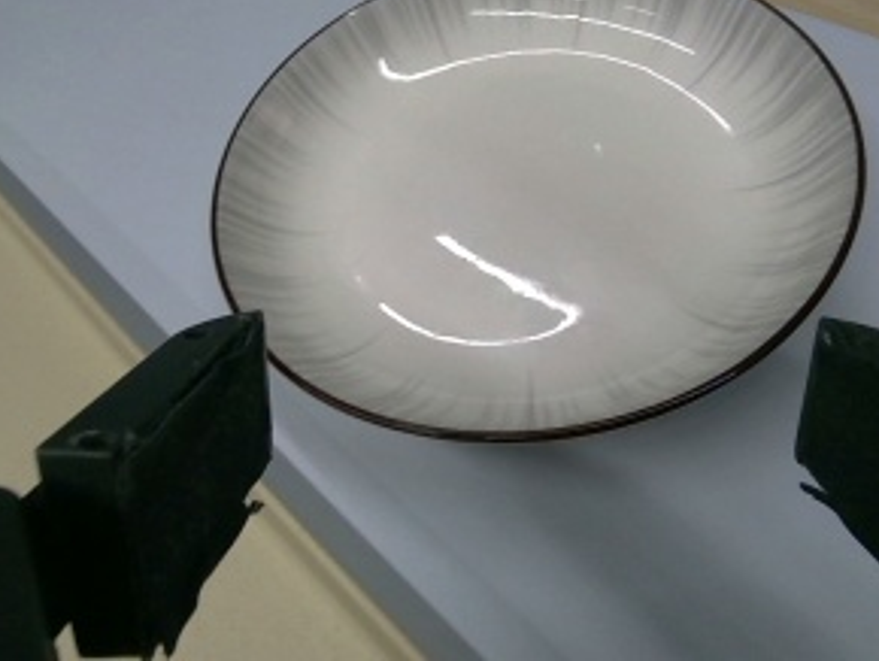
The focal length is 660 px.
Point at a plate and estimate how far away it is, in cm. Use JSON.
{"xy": [538, 183], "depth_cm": 21.5}
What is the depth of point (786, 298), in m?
0.159
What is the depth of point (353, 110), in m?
0.230
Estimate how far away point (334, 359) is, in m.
0.186
